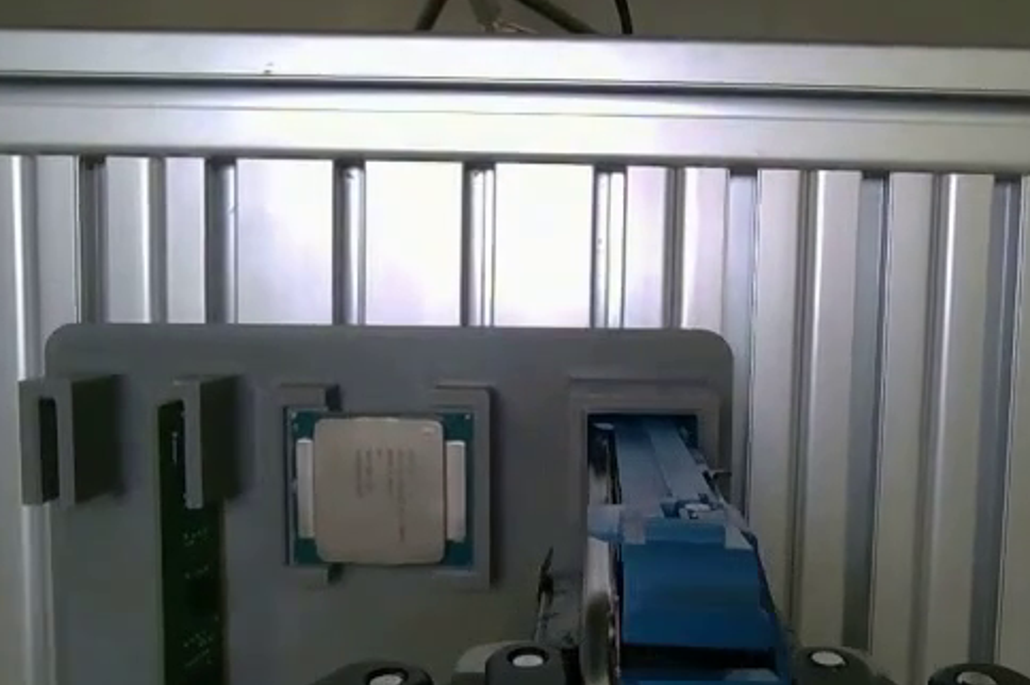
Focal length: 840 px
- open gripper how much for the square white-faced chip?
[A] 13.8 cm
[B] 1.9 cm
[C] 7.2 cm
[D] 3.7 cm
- [D] 3.7 cm
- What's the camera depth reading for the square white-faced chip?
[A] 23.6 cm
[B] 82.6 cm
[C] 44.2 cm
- [A] 23.6 cm
